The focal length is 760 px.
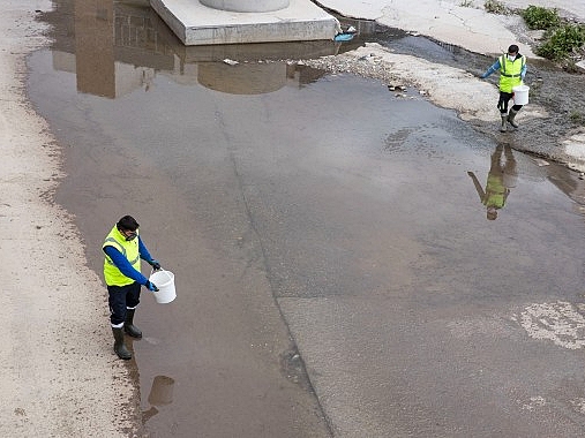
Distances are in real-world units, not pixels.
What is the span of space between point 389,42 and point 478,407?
1277cm

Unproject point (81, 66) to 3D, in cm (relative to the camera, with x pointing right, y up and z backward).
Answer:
(-426, 309, -1551)

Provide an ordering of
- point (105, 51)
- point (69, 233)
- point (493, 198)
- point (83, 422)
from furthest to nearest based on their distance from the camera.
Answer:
point (105, 51)
point (493, 198)
point (69, 233)
point (83, 422)

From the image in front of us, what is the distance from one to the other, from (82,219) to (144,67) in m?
6.55

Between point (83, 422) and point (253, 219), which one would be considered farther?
point (253, 219)

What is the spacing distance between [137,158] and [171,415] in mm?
5603

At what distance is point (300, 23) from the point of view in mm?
17859

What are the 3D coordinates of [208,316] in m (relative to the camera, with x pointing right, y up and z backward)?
(-0.92, -1.06, -8.36)

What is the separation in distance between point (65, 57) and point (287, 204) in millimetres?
7732

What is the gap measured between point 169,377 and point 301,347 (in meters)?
1.41

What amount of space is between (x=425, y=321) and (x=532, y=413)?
1650 millimetres

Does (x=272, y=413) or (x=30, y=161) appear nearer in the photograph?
(x=272, y=413)

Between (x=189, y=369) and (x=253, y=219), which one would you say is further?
(x=253, y=219)

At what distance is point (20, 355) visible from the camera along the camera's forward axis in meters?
7.52

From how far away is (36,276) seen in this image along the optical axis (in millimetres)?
8739

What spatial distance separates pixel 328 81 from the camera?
15840 mm

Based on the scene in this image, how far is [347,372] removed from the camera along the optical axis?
25.2ft

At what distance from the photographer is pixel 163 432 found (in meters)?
6.84

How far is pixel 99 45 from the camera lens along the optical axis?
1673 centimetres

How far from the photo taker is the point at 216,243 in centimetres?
968

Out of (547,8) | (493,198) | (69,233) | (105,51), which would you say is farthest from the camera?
(547,8)

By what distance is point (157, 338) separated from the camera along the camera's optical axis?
7967 millimetres

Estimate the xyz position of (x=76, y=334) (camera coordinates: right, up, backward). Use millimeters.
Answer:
(-2213, -1190, -7885)
